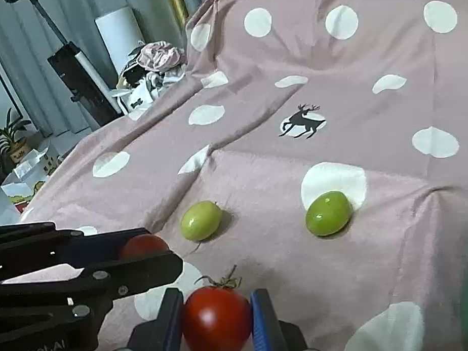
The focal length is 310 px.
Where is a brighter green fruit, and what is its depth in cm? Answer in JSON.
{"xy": [328, 215], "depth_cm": 26.6}
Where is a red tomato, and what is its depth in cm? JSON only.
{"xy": [216, 322], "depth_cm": 10.7}
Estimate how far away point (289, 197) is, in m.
0.328
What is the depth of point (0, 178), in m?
1.842
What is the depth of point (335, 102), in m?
0.465
